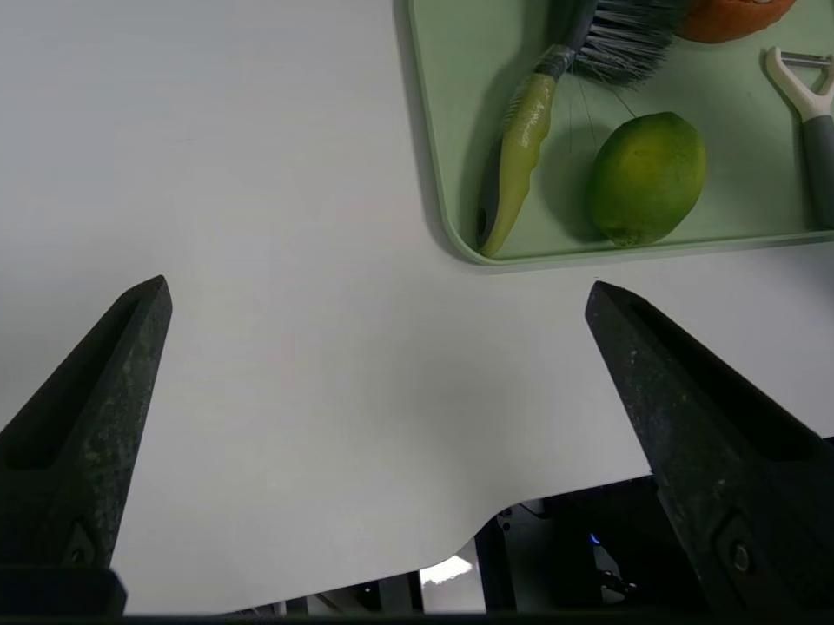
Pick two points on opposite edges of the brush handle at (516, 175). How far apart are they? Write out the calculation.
Actual size ≈ 10.9 cm
Endpoints: (503, 242), (538, 72)
Apparent size = sqrt((538 - 503)^2 + (242 - 72)^2) = 174 px
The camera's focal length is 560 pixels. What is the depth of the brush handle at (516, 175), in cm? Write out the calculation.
Distance = focal length * actual size / apparent size = 560 * 10.9 / 174 = 35.1 cm
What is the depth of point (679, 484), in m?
0.095
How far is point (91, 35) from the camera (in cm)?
31.6
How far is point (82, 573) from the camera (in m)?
0.062
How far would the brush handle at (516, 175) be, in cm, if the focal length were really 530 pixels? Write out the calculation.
Distance = focal length * actual size / apparent size = 530 * 10.9 / 174 = 33.2 cm
